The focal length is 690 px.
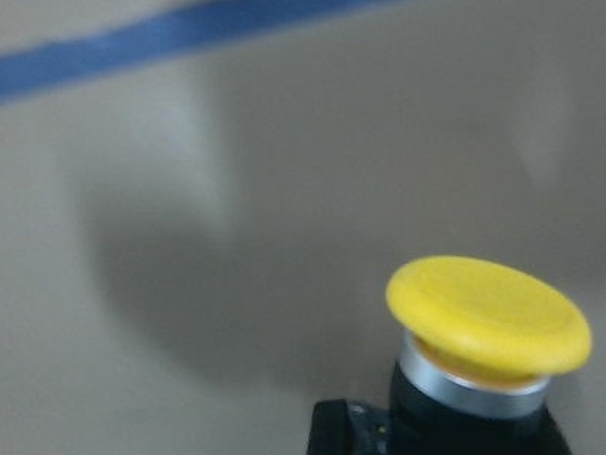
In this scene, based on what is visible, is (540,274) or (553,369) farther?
(540,274)

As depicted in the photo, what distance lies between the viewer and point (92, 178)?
16.3 cm

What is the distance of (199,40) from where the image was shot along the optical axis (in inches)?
6.05

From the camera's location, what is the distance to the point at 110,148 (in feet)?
0.527

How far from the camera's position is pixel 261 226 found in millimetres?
164

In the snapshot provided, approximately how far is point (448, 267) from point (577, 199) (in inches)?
1.50

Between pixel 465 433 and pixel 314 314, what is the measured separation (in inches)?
1.96

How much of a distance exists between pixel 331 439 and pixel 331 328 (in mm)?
34

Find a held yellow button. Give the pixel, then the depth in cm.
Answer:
(489, 314), 13.5 cm

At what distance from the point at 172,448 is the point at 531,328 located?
0.311ft

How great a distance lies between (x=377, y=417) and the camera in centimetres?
14.8

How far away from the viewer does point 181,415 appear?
0.573 ft

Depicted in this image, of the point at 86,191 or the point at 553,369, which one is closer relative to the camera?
the point at 553,369

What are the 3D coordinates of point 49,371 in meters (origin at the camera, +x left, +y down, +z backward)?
(0.060, 0.034, -0.173)

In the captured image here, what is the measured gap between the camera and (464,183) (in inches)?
6.23

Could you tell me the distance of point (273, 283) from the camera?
0.167 m

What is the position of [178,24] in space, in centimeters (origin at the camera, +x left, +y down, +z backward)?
(2.7, -4.5, -15.3)
